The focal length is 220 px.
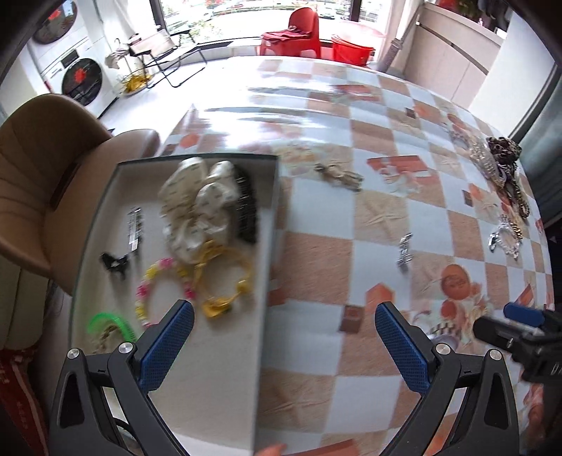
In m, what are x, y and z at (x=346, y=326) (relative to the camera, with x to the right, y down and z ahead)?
(0.055, 0.076, 0.173)

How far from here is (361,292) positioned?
0.602 ft

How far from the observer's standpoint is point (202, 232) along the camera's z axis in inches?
6.94

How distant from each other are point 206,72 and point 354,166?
1904 mm

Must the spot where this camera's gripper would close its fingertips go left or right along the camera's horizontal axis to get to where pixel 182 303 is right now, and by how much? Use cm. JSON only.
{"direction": "left", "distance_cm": 4.9}

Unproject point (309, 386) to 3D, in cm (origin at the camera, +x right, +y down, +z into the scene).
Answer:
(2.2, 12.6, 15.3)

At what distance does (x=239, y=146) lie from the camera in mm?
249

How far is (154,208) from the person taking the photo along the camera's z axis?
21.0cm

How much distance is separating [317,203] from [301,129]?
11.8cm

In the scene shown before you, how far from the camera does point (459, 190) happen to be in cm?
22.9

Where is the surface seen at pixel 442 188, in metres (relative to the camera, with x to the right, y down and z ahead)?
(0.213, -0.068, 0.228)

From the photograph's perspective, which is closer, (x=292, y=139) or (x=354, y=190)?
(x=354, y=190)

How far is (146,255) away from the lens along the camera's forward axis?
0.19m

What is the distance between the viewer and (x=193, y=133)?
0.26m

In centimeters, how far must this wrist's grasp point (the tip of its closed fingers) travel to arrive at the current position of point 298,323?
5.9

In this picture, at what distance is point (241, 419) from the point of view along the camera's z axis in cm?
13.8

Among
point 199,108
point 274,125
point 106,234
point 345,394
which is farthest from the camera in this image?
point 199,108

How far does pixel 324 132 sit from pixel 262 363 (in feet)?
0.90

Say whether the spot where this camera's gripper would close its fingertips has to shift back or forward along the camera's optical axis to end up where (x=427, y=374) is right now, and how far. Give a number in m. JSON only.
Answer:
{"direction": "back", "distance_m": 0.076}

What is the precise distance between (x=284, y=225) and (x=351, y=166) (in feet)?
0.36

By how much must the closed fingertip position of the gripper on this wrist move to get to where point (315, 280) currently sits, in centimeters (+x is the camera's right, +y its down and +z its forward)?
(2.8, 0.2, 5.8)

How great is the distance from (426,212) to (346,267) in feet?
0.42

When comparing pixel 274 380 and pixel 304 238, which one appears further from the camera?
pixel 304 238

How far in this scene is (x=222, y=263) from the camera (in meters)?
0.19

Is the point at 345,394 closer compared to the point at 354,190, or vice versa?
the point at 345,394

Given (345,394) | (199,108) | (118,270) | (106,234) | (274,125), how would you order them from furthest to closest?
1. (199,108)
2. (274,125)
3. (106,234)
4. (118,270)
5. (345,394)
